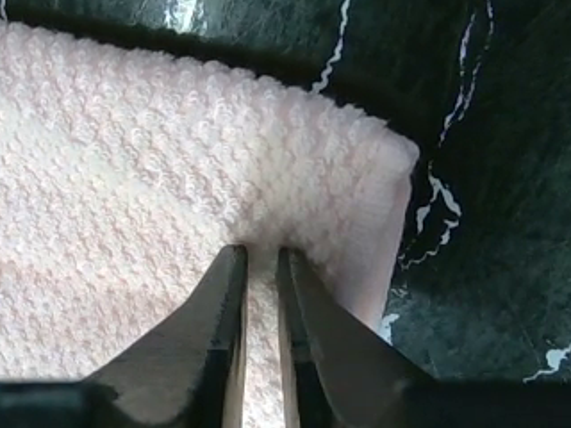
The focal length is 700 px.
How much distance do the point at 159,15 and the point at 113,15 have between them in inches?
0.41

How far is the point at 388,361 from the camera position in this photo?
0.288ft

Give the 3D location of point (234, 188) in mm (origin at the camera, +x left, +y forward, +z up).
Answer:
(10, 141, 5)

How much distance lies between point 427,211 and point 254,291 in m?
0.042

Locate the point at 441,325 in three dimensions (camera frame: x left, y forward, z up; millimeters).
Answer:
(-33, 149, -23)

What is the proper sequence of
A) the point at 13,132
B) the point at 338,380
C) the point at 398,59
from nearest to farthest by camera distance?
the point at 338,380, the point at 398,59, the point at 13,132

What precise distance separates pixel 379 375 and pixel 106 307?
0.336 feet

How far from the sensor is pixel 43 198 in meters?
0.157

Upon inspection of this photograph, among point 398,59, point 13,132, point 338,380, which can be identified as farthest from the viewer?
point 13,132

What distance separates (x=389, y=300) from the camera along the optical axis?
15.1 centimetres

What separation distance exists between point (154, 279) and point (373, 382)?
9.1cm

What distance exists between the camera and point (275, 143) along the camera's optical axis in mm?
134

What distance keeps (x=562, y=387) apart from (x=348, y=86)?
10.2 cm

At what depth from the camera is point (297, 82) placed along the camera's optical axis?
13.5cm

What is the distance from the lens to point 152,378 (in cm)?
8.1

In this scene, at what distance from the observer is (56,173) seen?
153mm

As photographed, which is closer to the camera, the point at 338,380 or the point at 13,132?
the point at 338,380

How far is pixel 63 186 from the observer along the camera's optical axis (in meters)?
0.154

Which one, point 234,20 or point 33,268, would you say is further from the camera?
point 33,268

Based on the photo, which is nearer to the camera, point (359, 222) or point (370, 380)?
point (370, 380)

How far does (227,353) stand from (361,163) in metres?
0.050

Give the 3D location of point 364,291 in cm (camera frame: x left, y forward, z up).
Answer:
(-1.6, 14.4, -1.6)

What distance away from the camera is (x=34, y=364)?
0.182 m
